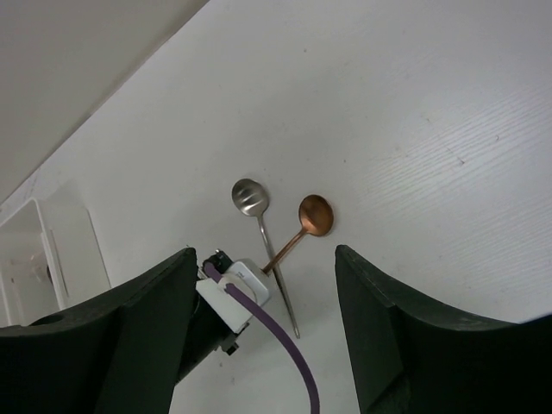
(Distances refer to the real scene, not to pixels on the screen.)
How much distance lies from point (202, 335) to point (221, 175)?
0.776ft

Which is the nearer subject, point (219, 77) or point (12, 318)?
point (219, 77)

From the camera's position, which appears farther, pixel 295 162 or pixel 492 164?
pixel 295 162

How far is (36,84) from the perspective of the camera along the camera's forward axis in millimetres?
522

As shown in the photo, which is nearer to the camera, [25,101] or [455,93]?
[455,93]

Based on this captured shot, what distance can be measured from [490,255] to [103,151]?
604 millimetres

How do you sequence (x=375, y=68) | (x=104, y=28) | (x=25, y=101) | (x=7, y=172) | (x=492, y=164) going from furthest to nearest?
(x=7, y=172)
(x=25, y=101)
(x=104, y=28)
(x=375, y=68)
(x=492, y=164)

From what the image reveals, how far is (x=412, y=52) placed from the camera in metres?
0.371

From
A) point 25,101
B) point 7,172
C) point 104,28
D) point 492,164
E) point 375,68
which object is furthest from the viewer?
point 7,172

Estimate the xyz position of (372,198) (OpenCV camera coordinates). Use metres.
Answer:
(0.107, -0.012, 0.385)

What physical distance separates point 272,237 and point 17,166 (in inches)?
22.72

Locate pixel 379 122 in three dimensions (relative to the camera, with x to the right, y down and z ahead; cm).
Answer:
(11.5, -9.8, 38.4)

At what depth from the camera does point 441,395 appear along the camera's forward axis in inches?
2.29

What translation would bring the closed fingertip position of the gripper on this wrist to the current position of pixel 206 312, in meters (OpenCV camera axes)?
(-0.061, 0.077, 0.169)

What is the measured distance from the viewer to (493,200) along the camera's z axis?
1.085 ft

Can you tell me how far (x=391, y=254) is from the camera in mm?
373

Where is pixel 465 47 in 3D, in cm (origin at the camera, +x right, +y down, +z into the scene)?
(19.3, -16.6, 34.7)

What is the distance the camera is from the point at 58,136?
2.118 feet

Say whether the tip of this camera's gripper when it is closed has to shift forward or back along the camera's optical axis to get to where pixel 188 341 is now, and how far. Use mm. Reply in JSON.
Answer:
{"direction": "forward", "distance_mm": 156}

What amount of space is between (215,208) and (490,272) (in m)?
0.341

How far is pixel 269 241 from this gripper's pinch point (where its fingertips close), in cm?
29.5

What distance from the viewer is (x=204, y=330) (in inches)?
12.35

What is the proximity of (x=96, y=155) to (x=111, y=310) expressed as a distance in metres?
0.619

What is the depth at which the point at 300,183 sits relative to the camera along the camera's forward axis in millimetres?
426

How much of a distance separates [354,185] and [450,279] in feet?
0.462

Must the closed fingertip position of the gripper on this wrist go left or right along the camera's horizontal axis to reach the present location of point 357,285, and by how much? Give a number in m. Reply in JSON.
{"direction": "right", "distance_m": 0.030}

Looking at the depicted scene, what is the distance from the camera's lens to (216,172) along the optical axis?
48.6 cm
